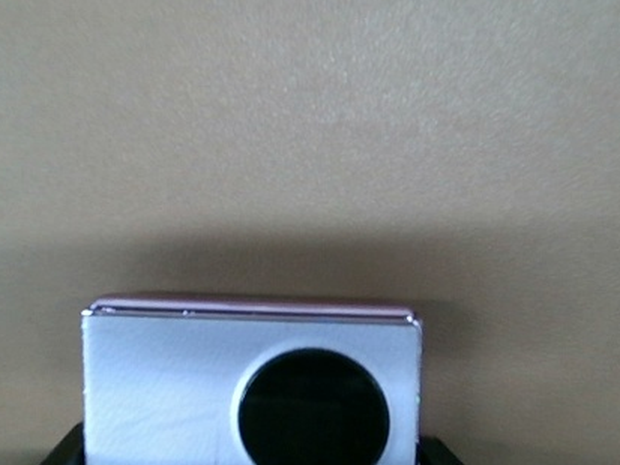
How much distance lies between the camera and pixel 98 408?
0.418 feet

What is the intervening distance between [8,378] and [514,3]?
15.0 centimetres

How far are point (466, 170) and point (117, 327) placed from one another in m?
0.084

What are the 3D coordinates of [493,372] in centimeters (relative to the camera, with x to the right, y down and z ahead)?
(4.2, 3.3, 13.6)

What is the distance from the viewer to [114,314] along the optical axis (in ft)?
0.410

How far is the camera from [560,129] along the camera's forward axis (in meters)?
0.130

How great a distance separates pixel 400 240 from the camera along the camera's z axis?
135mm

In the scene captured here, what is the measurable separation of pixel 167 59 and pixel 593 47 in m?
0.096

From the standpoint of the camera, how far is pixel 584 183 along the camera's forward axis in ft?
0.428

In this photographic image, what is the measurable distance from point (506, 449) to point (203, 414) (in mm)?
71

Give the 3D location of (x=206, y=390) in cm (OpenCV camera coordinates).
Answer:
(-2.2, 3.4, 12.6)

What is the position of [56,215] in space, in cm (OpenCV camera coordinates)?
(-6.2, -0.4, 13.9)

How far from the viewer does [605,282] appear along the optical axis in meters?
0.132

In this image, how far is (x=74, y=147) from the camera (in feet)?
0.451

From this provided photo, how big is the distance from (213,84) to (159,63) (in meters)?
0.014

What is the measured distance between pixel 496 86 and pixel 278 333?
2.86 inches

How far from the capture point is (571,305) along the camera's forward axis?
0.133 metres

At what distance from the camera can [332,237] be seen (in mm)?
136
